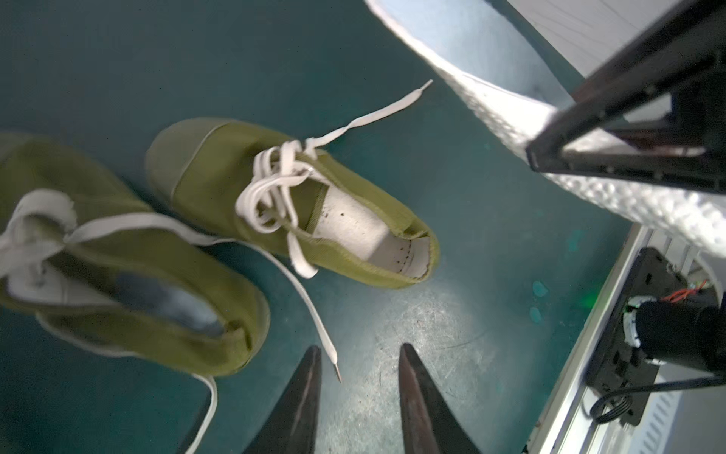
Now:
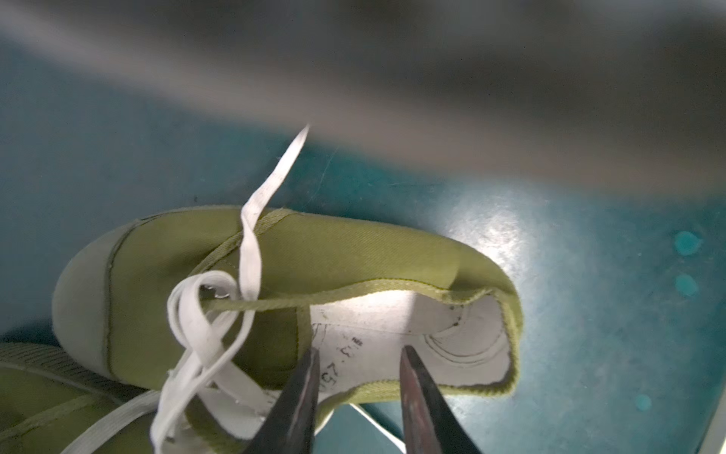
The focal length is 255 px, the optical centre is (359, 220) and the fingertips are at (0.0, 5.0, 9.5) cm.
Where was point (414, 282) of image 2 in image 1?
[388, 215]
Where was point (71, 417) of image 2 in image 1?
[133, 207]
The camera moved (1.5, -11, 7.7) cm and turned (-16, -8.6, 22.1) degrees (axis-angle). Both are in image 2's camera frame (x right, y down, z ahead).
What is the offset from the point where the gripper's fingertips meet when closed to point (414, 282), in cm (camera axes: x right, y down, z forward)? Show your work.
Match in image 1: (388, 215)
Lens distortion: small
Without the rotation = (388, 215) rotated by (16, 8.6, -22.1) degrees = (411, 122)
Shift in y = 122 - 282 = -160 px
Pixels from centre = 122 - 220 = -98 px
Depth = (focal length · move down - pixels from centre · move ahead) / shift = (255 · (-11) - (-98) · 7.7) / (-160) = (-2805 - (-754.6)) / (-160) = -2050.4 / (-160) = 12.8 cm
Right of the camera ≈ 2.8 cm
Down from the camera ≈ 2.9 cm
From the fingertips = (right, down, depth) - fingertips = (2.8, 2.9, 12.8) - (0.0, 5.0, 9.5) = (2.8, -2.1, 3.3) cm
Is that point where the fingertips would close? no
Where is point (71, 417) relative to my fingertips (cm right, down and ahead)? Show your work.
Match in image 1: (133, 207)
Lens distortion: small
Without the rotation = (133, 207) rotated by (16, 8.6, -22.1) degrees = (189, 213)
Shift in y = 213 - 417 = -204 px
Pixels from centre = 213 - 220 = -7 px
Depth = (focal length · move down - pixels from centre · move ahead) / shift = (255 · (-11) - (-7) · 7.7) / (-204) = (-2805 - (-53.9)) / (-204) = -2751.1 / (-204) = 13.5 cm
Right of the camera ≈ -15.3 cm
Down from the camera ≈ 9.8 cm
From the fingertips = (right, down, depth) - fingertips = (-15.3, 9.8, 13.5) - (0.0, 5.0, 9.5) = (-15.3, 4.8, 4.0) cm
Is that point where the fingertips would close? no
